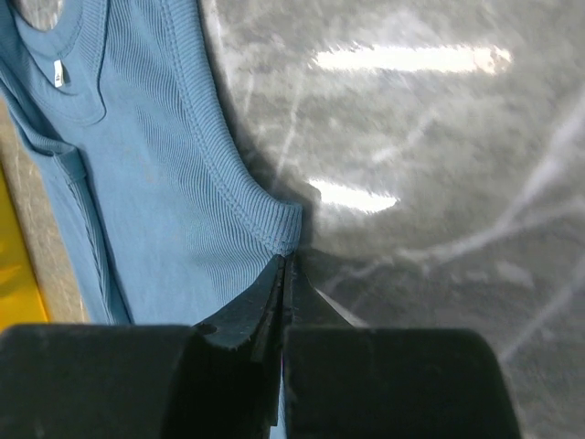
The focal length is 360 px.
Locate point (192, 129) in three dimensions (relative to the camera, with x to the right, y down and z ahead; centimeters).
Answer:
(-4.8, -4.0, 16.2)

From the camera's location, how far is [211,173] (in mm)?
161

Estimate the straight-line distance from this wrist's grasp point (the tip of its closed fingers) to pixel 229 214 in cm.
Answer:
3.5

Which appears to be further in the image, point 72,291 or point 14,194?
point 14,194

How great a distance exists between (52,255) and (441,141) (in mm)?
439

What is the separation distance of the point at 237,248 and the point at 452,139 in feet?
0.34

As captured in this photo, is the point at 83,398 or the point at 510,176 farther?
the point at 510,176

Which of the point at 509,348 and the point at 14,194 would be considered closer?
the point at 509,348

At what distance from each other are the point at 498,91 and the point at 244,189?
0.10 m

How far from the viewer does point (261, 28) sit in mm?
128

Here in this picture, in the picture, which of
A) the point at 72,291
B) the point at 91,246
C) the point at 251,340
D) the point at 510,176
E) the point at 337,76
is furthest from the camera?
the point at 72,291

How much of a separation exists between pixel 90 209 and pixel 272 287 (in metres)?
0.21

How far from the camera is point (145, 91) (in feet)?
0.59

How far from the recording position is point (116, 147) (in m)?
0.22

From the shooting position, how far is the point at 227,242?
0.17m

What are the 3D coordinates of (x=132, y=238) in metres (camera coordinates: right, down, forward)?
(-0.113, 0.014, 0.241)

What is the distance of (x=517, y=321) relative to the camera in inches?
3.98

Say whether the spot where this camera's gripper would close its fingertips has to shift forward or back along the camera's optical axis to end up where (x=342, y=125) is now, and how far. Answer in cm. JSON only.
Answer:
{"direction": "back", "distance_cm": 3.1}

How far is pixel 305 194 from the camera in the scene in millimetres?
137

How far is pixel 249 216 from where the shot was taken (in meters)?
0.15

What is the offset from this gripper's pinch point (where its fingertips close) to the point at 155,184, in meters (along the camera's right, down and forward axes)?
(-0.075, -0.037, 0.051)

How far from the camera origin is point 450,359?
1.24 inches

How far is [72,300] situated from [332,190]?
0.39 m

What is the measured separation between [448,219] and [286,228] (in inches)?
2.40

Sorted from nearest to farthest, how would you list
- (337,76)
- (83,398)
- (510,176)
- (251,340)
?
(83,398) → (251,340) → (510,176) → (337,76)

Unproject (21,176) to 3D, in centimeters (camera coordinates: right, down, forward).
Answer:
(-30.1, -4.5, 38.3)

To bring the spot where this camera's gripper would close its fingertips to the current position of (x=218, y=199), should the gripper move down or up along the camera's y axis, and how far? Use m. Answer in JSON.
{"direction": "up", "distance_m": 0.027}
